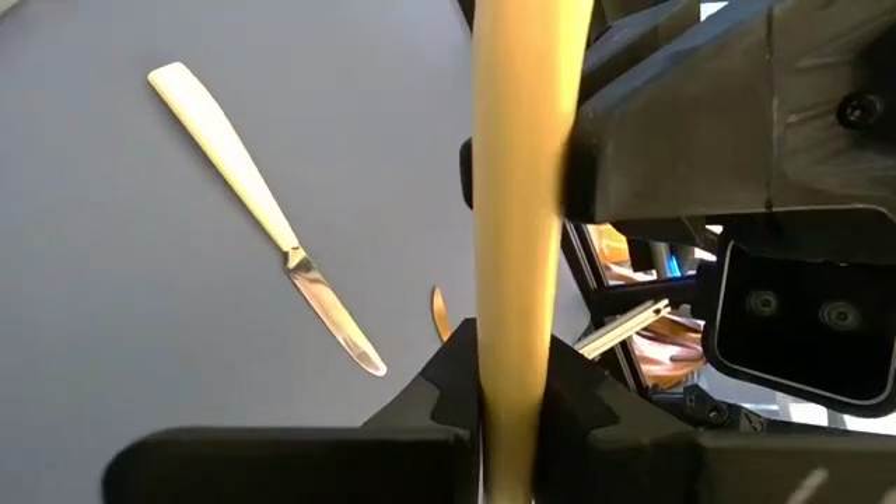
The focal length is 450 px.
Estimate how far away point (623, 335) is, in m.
0.58
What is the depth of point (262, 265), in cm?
25.3
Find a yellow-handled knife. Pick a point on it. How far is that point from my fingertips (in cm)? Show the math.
Where the fingertips would meet: at (494, 335), depth ≈ 11.0 cm
Yellow-handled knife: at (191, 102), depth ≈ 22.4 cm
Ahead = object depth − fingertip depth = 22.4 − 11.0 = 11.4 cm
Right of the fingertips ≈ -14.1 cm
Down from the fingertips ≈ -9.6 cm
Distance = √(ahead² + right² + down²) = √(11.4² + (-14.1)² + (-9.6)²) = 20.5 cm
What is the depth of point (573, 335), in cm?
58.5
